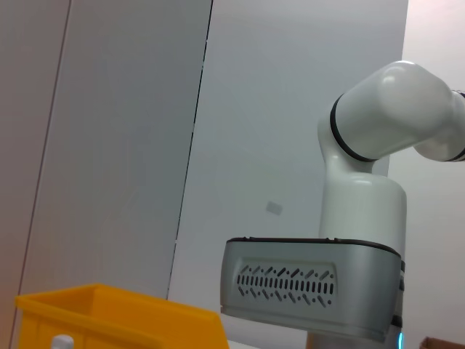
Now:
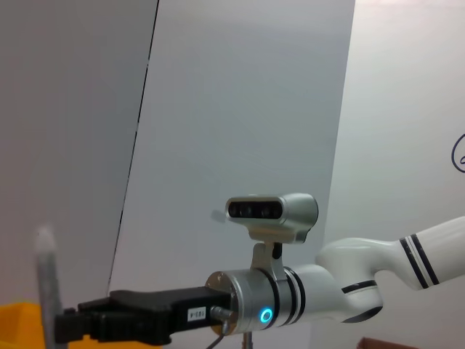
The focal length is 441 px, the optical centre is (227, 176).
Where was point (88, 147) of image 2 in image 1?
[149, 146]
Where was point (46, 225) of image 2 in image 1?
[114, 218]
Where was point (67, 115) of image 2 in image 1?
[130, 117]
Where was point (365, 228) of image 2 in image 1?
[427, 226]
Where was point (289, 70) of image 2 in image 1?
[341, 64]
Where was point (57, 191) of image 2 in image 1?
[123, 187]
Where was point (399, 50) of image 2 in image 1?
[459, 40]
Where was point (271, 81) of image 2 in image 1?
[323, 77]
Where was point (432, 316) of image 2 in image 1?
out of view
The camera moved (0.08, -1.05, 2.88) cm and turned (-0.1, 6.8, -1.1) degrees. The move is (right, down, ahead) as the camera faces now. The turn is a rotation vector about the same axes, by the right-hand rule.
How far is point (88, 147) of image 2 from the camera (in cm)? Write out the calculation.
Match in image 1: (149, 146)
Lens distortion: small
With the camera's turn undone = (149, 146) rotated by (0.1, -6.8, 1.1) degrees = (94, 142)
Shift in x = 94 - 88 = 6 px, too small to triangulate
Depth by eye ≈ 76.6 cm
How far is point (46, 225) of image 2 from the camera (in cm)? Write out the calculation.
Match in image 1: (114, 218)
Lens distortion: small
With the camera's turn undone = (114, 218) rotated by (0.1, -6.8, 1.1) degrees = (55, 216)
Shift in x = 55 - 46 = 9 px, too small to triangulate
Depth by eye ≈ 67.2 cm
